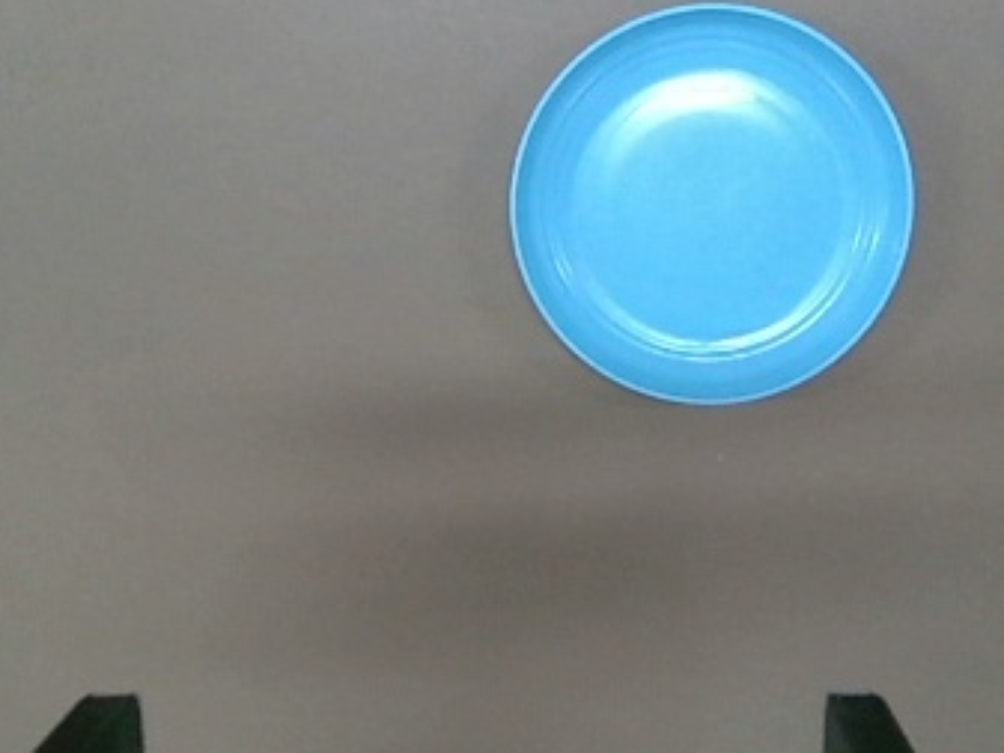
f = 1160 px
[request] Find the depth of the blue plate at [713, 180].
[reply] The distance from the camera to the blue plate at [713, 180] is 581 mm.
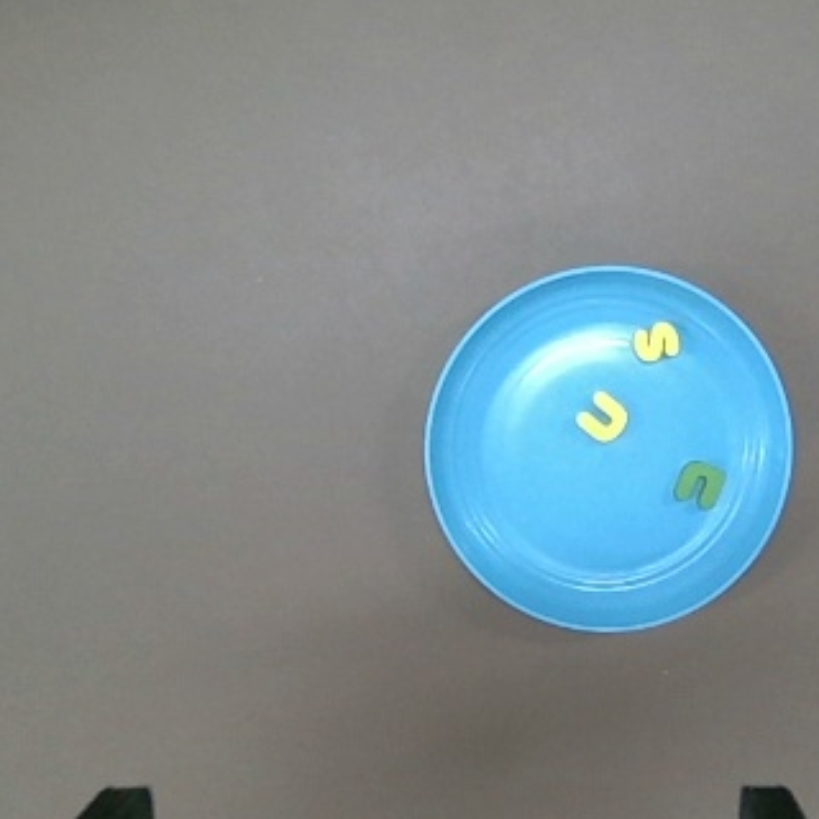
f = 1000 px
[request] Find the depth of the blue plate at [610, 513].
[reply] The distance from the camera to the blue plate at [610, 513] is 550 mm.
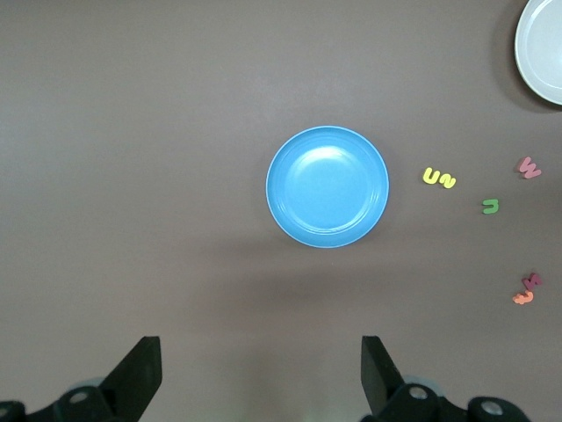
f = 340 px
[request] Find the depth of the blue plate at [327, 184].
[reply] The distance from the camera to the blue plate at [327, 184] is 564 mm.
